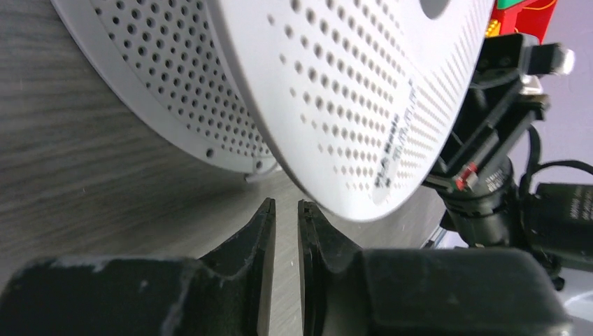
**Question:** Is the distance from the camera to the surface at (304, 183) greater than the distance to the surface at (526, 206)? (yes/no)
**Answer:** No

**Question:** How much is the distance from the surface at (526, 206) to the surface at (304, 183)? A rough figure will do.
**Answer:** 10 inches

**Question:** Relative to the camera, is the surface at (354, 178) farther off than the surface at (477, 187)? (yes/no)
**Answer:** No

